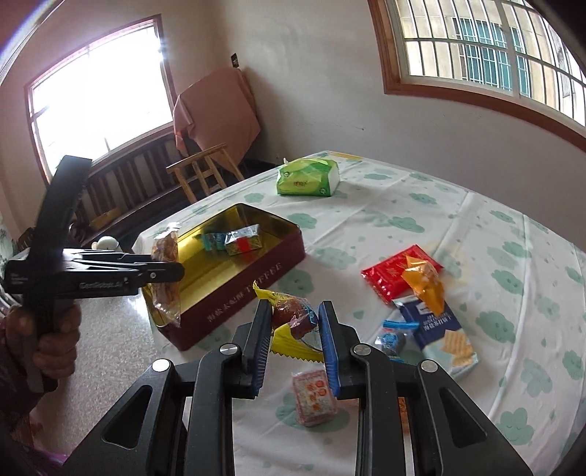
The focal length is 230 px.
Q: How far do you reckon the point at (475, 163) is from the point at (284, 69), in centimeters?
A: 162.6 cm.
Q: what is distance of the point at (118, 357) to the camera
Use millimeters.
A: 889 mm.
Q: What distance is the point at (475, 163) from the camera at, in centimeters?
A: 80.1 cm.
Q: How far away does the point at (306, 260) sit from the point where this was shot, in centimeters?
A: 34.0 cm.
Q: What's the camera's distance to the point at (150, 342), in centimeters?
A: 96.7 cm.
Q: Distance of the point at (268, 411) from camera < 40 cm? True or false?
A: True.
